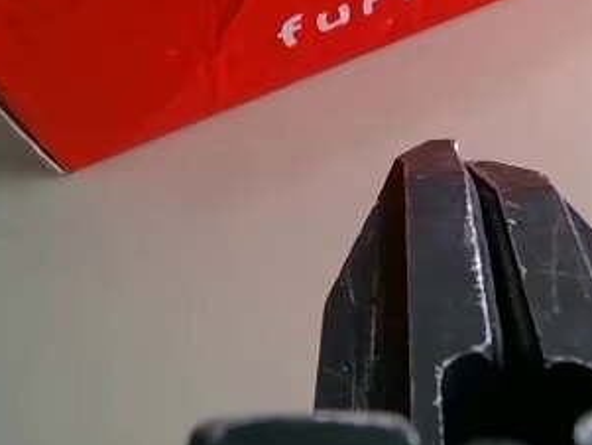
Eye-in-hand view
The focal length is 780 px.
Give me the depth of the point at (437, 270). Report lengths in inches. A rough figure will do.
The depth of the point at (437, 270) is 3 inches.

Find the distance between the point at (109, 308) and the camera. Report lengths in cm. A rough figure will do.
The point at (109, 308) lies at roughly 17 centimetres from the camera.

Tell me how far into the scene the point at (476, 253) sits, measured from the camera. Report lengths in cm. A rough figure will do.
The estimated depth of the point at (476, 253) from the camera is 7 centimetres.

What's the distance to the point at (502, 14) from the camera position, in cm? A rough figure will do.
Looking through the camera, the point at (502, 14) is about 19 centimetres away.

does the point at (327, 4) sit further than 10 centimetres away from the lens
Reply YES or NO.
YES

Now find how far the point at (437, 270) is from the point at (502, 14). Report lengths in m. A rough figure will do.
The point at (437, 270) lies at a distance from the point at (502, 14) of about 0.14 metres.

